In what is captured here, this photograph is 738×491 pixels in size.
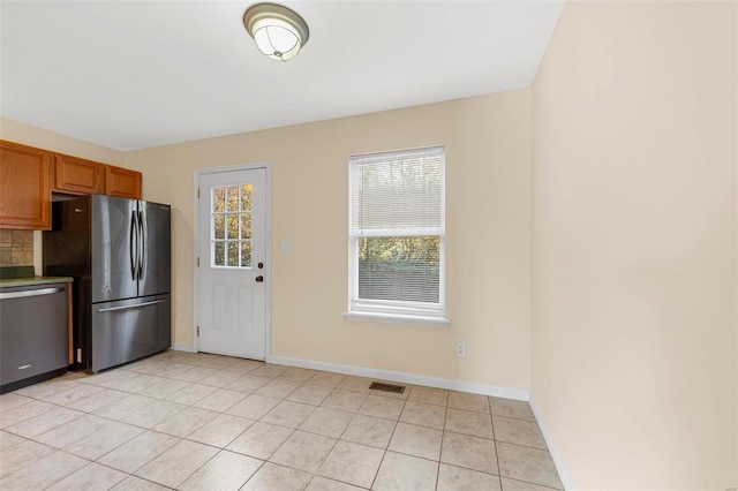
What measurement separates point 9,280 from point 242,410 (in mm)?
2569

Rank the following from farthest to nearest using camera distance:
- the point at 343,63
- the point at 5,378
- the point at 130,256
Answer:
the point at 130,256
the point at 5,378
the point at 343,63

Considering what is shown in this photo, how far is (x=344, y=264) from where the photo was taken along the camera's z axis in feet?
9.55

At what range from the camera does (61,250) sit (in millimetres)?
3045

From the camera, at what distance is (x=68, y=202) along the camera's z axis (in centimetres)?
296

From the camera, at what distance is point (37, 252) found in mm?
3158

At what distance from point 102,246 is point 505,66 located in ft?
12.9

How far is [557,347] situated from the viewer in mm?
1714

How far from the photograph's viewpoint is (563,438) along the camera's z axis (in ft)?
5.25

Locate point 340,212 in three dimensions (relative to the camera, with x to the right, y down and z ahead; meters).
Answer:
(-0.28, -0.32, 2.92)

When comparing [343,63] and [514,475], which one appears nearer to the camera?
[514,475]

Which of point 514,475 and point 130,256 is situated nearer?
point 514,475

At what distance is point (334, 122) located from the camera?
2.96m

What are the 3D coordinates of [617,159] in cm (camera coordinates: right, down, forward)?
(89, -31, 106)

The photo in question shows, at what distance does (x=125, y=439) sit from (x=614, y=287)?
2816mm

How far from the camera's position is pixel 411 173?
2.74 m

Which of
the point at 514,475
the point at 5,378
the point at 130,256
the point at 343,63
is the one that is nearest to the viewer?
the point at 514,475

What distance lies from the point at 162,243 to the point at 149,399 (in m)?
1.82

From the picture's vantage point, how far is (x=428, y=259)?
2713mm

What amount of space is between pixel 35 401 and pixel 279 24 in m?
3.38

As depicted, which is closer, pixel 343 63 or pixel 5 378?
pixel 343 63

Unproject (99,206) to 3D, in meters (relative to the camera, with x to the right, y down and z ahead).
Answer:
(-2.64, -0.38, 2.91)

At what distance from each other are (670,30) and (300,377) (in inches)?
123
